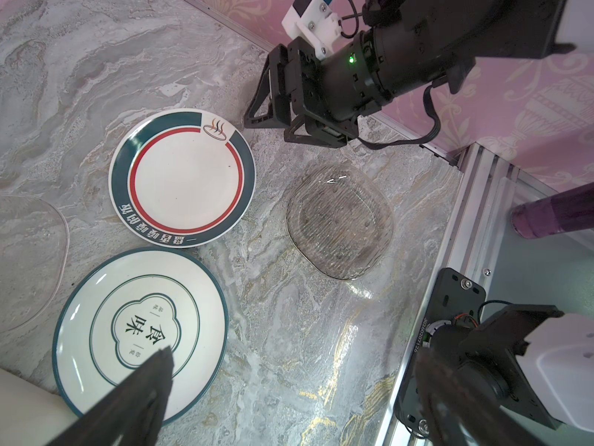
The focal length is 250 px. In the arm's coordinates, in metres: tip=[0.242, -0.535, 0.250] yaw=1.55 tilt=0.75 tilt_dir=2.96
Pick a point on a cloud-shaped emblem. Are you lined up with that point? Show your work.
Cloud-shaped emblem: pixel (141, 332)
Spot straight below the gripper: (263, 314)
Gap right in the image ≈ -0.142 m
Gap up in the image ≈ -0.015 m
Image right, in the arm's axes = (cos(yaw), sin(yaw)) = (cos(1.55), sin(1.55)) = (0.021, 1.000)
Image up, in the arm's axes = (-sin(yaw), cos(yaw)) = (-1.000, 0.021)
Move = gap right × image right + gap up × image up = -0.142 × (0.021, 1.000) + (-0.015) × (-1.000, 0.021) = (0.012, -0.142) m
New position = tip + move = (0.242, -0.535) + (0.012, -0.142) = (0.254, -0.677) m
Distance to move = √(0.012² + (-0.142)²) = 0.143 m
Lined up (within 0.02 m)? 0.143 ≥ 0.02, so no
